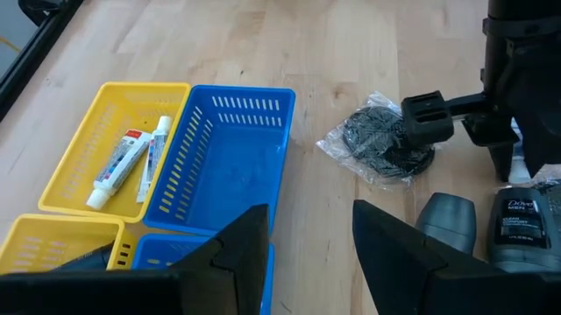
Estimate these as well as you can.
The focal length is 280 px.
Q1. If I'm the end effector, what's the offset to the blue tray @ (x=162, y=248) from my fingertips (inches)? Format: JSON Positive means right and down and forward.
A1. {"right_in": -4.3, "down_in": 3.6, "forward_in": 3.7}

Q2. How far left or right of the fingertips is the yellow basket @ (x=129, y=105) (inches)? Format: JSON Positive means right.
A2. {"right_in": -7.7}

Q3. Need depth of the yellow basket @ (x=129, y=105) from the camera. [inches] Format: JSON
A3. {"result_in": 13.4}

